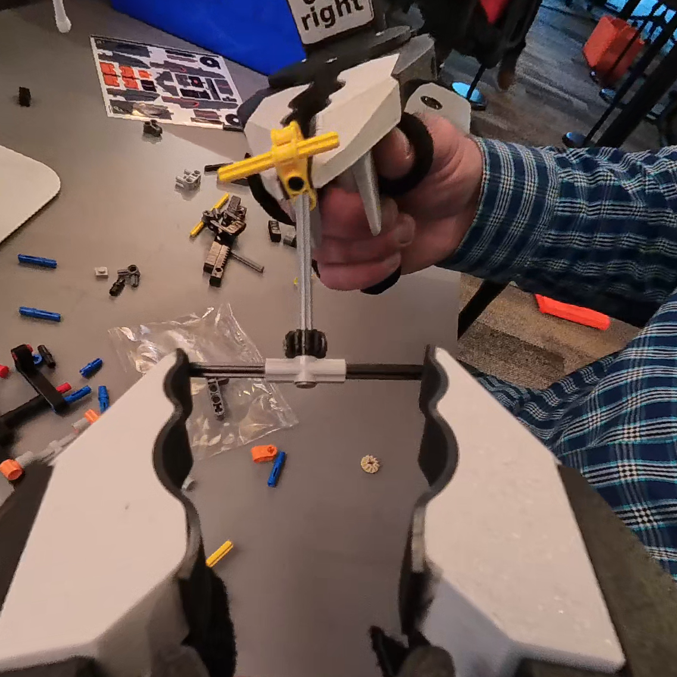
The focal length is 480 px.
Is the grey table at (x=323, y=541) more remote from the camera than the yellow connector at (x=295, y=183)?
yes

camera-to-spot at pixel (x=250, y=230) minus camera-to-grey T-connector at (x=305, y=370) in millimeters? Roughly is fine.
298 mm

How far is the grey axle at (x=303, y=262) from where the picture was taken in millimeters? Roughly is fine.
164 mm

